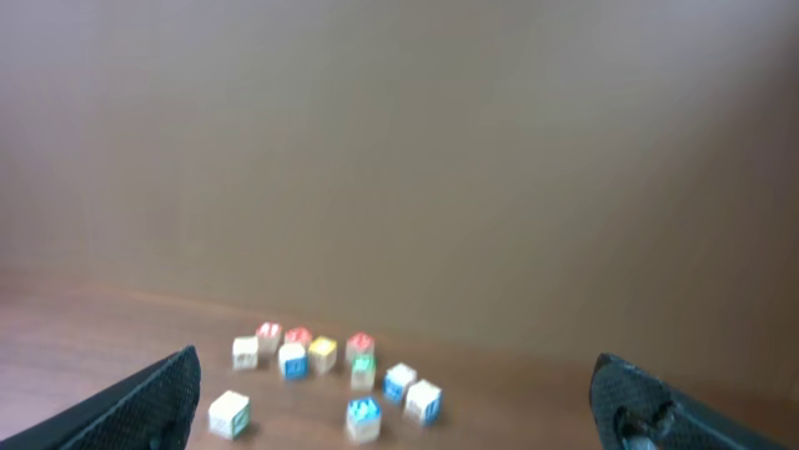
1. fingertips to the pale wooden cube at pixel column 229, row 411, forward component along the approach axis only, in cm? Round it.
23 centimetres along the approach axis.
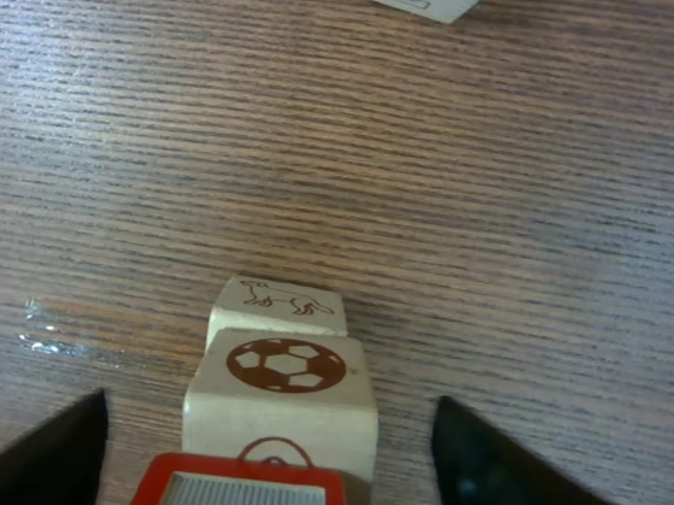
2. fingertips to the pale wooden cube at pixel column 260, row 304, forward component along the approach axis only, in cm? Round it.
2 centimetres along the approach axis.
